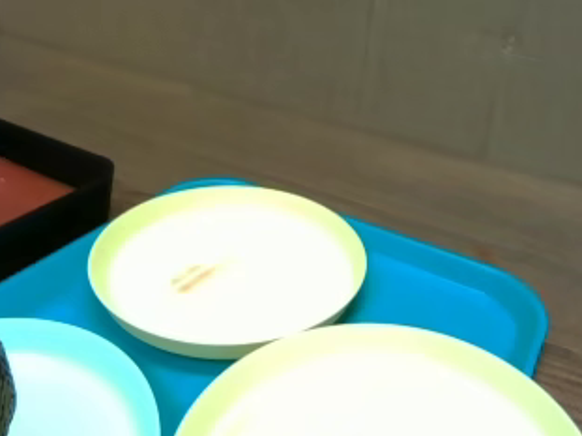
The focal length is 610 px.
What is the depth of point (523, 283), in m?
0.437
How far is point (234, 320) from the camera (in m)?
0.375
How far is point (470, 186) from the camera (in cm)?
57.6
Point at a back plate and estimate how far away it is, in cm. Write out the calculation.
Location: (227, 264)
Edges: (111, 312), (342, 219)
Size in the image = √((342 - 111)² + (312 - 219)²) = 249 px
True size ≈ 17.6 cm
Depth = focal length × true size / size in the image = 610 × 17.6 / 249 = 43.1 cm
